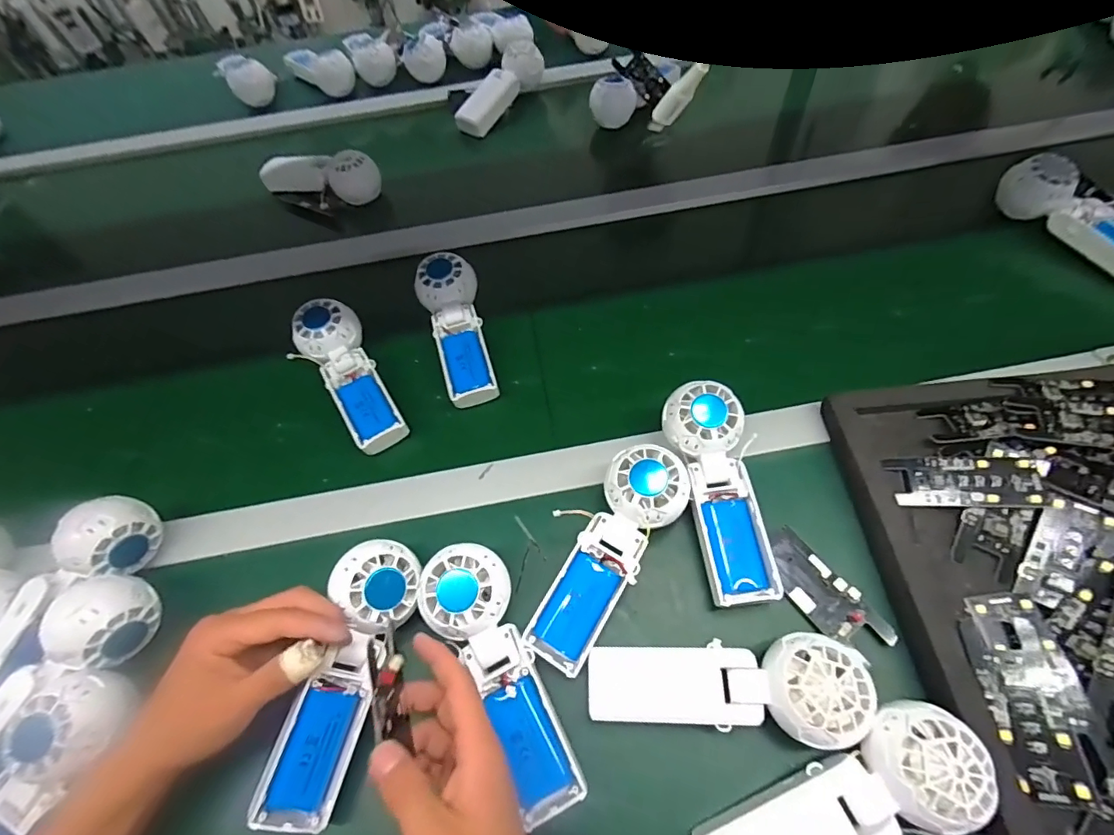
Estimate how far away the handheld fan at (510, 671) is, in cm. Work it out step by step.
Endpoints: (442, 549), (568, 808)
Actual size ~ 19.4 cm
Size in pixels = sqrt((568 - 442)**2 + (808 - 549)**2) = 288 px
Focal length ~ 500 px
Distance from the camera = focal length * actual size / size in pixels = 500 * 19.4 / 288 = 33.7 cm
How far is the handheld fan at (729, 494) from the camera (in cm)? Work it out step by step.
Endpoints: (693, 380), (743, 605)
Actual size ~ 18.1 cm
Size in pixels = sqrt((743 - 693)**2 + (605 - 380)**2) = 230 px
Distance from the camera = focal length * actual size / size in pixels = 500 * 18.1 / 230 = 39.3 cm
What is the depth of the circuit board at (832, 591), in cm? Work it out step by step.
Endpoints: (770, 537), (894, 646)
Actual size ~ 12.3 cm
Size in pixels = sqrt((894 - 770)**2 + (646 - 537)**2) = 165 px
Distance from the camera = focal length * actual size / size in pixels = 500 * 12.3 / 165 = 37.3 cm
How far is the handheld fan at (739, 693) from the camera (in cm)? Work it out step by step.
Endpoints: (587, 667), (878, 705)
Actual size ~ 19.0 cm
Size in pixels = sqrt((878 - 587)**2 + (705 - 667)**2) = 293 px
Distance from the camera = focal length * actual size / size in pixels = 500 * 19.0 / 293 = 32.4 cm
